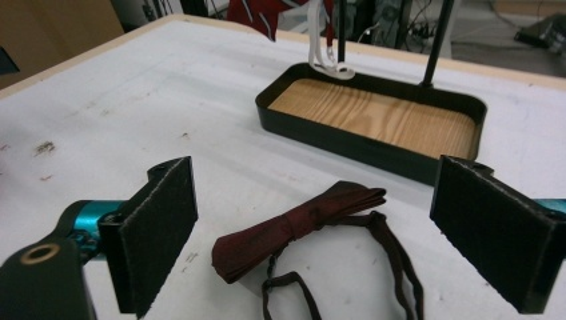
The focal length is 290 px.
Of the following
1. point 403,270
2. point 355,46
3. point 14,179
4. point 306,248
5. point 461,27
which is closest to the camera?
point 403,270

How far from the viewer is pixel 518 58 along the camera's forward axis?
156.5 centimetres

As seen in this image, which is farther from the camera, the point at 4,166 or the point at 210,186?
the point at 4,166

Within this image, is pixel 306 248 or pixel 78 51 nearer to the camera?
pixel 306 248

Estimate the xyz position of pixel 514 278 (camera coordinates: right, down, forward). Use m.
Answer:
(0.051, 0.026, 0.064)

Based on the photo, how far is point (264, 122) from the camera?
0.291 m

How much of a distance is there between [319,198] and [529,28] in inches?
87.60

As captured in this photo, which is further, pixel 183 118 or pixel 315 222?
pixel 183 118

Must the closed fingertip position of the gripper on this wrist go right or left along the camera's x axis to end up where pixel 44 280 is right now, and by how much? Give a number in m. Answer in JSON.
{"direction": "left", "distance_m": 0.049}

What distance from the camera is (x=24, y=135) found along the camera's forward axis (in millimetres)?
336

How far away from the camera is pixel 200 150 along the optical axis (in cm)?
29.0

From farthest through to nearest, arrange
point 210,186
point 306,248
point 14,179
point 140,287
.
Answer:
point 14,179, point 210,186, point 306,248, point 140,287

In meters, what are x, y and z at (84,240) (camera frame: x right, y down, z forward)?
(-0.045, 0.018, 0.065)

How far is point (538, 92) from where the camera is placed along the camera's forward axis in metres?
0.307

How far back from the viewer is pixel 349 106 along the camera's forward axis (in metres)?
0.304

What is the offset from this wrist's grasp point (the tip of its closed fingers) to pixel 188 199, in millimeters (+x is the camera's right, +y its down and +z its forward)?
(-38, 6, -22)

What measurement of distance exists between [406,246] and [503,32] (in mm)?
2222

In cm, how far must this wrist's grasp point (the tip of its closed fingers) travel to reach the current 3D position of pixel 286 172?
14.6

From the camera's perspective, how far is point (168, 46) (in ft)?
1.593

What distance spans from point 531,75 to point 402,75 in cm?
14.2

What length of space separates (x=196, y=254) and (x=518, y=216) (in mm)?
194

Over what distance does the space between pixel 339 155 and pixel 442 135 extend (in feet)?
0.306

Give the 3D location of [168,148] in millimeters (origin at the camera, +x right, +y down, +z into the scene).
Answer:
(-116, -11, 296)

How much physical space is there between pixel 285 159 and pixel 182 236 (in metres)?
0.189

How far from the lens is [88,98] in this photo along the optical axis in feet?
1.265

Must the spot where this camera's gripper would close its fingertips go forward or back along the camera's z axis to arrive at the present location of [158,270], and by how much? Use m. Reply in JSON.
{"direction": "back", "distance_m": 0.040}

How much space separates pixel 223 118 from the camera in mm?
325
